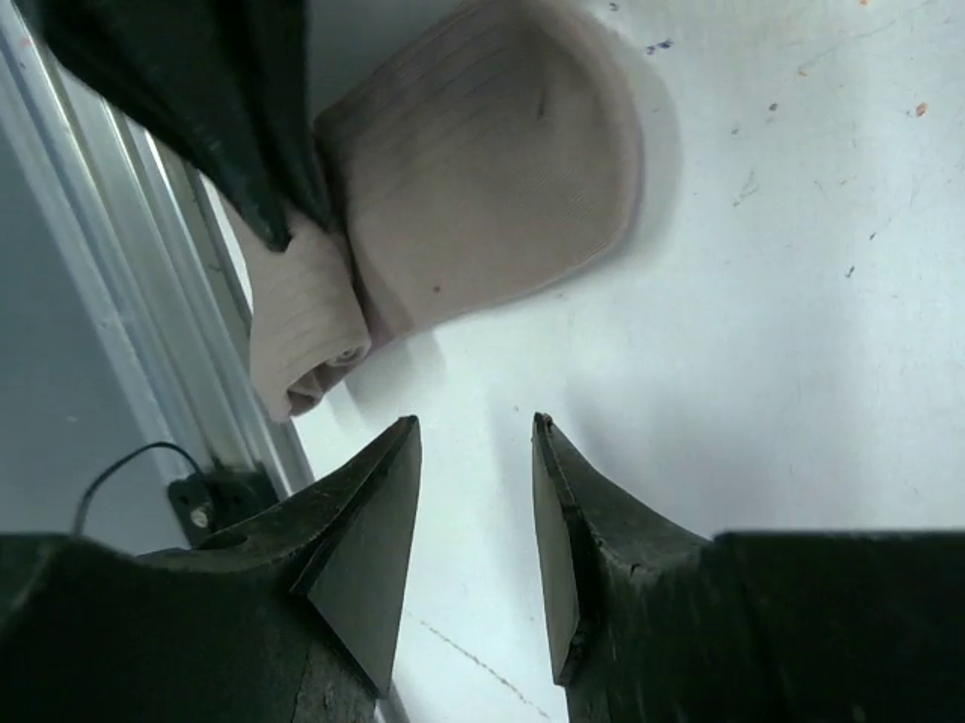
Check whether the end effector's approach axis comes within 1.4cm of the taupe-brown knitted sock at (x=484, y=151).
no
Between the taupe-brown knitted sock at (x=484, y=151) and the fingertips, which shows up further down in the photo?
the fingertips
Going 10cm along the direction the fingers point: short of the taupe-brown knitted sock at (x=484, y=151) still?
no
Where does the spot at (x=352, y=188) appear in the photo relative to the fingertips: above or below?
above
